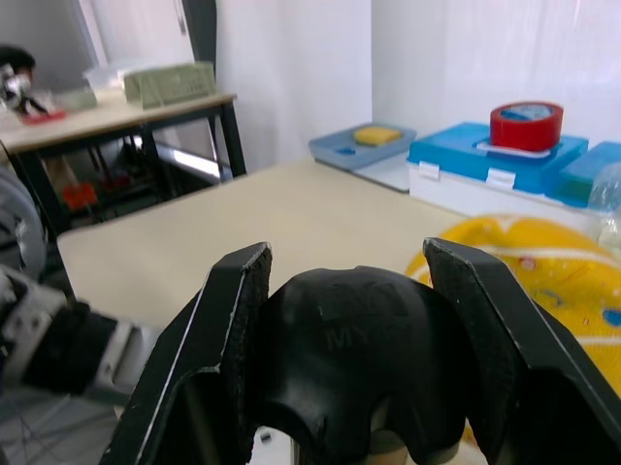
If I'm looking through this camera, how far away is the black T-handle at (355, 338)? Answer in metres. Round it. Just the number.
0.07
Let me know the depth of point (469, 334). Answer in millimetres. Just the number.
71
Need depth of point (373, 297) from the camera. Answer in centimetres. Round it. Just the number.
7
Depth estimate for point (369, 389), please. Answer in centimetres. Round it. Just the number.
6
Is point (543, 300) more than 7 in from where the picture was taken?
yes
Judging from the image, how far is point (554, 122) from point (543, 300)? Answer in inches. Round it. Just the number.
17
